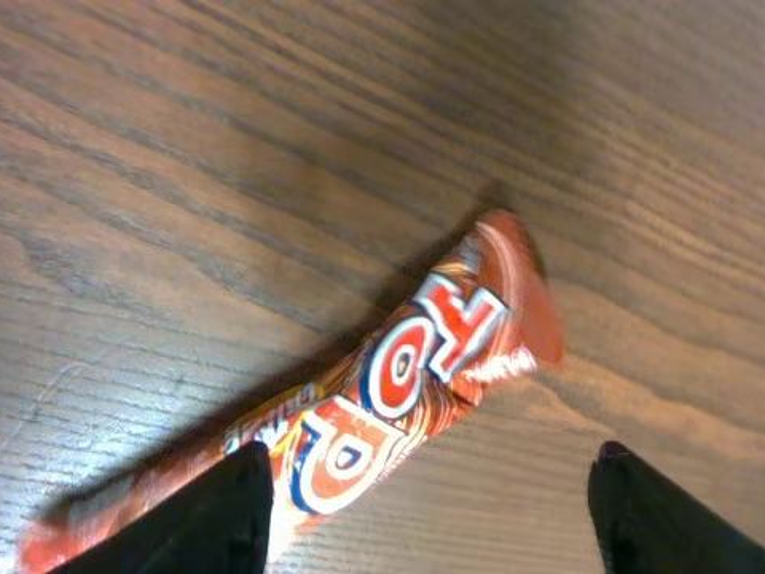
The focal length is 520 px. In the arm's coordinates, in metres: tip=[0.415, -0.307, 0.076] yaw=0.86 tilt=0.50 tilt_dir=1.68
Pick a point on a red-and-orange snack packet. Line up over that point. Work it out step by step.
Red-and-orange snack packet: at (470, 335)
Where the gripper would land: (357, 385)
Offset right in the image ~ 0.038 m
Offset up in the image ~ 0.011 m
Image right, in the arm's axes = (cos(yaw), sin(yaw)) = (cos(0.86), sin(0.86)) = (0.652, 0.758)
Image up, in the arm's axes = (-sin(yaw), cos(yaw)) = (-0.758, 0.652)
Move = offset right * image right + offset up * image up = 0.038 * (0.652, 0.758) + 0.011 * (-0.758, 0.652) = (0.016, 0.036) m
New position = tip + move = (0.415, -0.307) + (0.016, 0.036) = (0.431, -0.271) m
Distance to move = sqrt(0.016**2 + 0.036**2) = 0.039 m
Lined up before the move (within 0.02 m)? 0.039 >= 0.02, so no
